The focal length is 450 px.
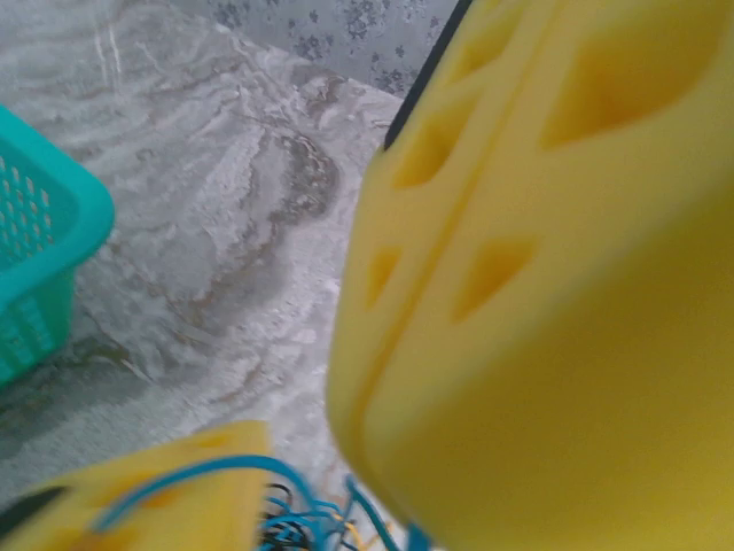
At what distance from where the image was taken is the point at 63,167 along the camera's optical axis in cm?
20.2

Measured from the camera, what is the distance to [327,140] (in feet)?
1.41

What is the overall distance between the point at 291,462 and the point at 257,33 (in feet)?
1.82

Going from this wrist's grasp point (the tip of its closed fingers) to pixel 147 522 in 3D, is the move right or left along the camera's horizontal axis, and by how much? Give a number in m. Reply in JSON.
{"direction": "left", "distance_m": 0.030}

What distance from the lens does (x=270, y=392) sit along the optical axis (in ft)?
0.89

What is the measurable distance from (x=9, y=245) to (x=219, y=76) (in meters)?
0.27

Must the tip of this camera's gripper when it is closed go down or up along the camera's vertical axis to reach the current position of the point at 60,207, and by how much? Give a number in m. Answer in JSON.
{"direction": "up", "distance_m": 0.067}

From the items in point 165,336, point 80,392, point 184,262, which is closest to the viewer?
point 80,392

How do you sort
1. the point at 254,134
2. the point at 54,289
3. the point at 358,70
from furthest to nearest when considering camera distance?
1. the point at 358,70
2. the point at 254,134
3. the point at 54,289

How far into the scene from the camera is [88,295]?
28.0 centimetres

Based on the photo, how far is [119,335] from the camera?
27.0 centimetres

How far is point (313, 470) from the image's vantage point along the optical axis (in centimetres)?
25.1

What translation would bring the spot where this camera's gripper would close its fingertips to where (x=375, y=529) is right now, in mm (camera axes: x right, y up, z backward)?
(0, -100, -146)

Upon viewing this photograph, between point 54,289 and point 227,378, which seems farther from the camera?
point 227,378

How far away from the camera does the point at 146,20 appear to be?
0.48 metres

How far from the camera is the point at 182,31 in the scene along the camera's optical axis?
0.48 meters

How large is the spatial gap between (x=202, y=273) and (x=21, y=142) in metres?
0.13

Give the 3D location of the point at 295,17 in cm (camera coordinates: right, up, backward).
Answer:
(-9.7, 32.5, -56.2)

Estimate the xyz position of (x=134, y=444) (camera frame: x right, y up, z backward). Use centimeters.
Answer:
(-12.6, -8.9, -23.7)

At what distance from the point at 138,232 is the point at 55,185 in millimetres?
120

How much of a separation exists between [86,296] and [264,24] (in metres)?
0.46

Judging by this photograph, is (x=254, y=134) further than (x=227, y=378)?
Yes

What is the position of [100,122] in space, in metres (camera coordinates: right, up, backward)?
(-0.228, 0.129, -0.372)

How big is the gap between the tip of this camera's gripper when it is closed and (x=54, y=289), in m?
0.18

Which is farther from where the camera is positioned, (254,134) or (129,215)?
(254,134)

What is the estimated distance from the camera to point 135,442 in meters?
0.24

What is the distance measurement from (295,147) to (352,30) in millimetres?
236
